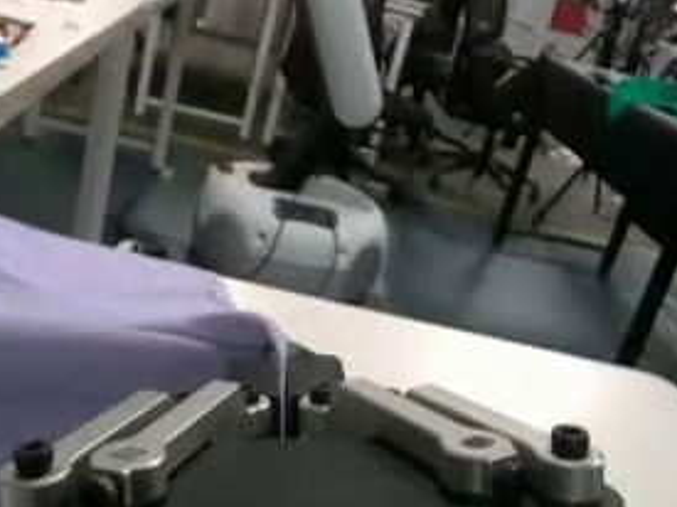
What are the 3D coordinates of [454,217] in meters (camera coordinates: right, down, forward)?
(0.484, -0.151, 3.470)

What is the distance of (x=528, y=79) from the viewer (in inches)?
119.35

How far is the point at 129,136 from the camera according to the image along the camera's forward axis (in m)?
3.42

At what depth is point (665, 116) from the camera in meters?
2.19

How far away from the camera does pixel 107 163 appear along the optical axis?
183.0 centimetres

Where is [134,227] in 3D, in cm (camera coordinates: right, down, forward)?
(-64.7, -8.2, 255.2)

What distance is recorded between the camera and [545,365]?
0.56 meters

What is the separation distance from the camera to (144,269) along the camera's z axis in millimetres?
530

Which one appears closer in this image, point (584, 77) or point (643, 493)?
point (643, 493)

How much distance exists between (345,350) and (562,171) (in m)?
4.16

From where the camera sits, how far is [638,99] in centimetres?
237.9

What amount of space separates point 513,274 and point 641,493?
8.728 feet

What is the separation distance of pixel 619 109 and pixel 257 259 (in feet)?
3.69

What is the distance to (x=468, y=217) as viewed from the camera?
3520mm

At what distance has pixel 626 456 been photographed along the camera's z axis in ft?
1.58

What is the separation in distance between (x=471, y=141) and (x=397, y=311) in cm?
193.5

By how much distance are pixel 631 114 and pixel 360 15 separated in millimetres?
817

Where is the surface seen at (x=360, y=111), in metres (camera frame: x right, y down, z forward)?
(0.058, -0.384, 2.220)

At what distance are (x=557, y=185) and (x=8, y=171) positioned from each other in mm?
2683
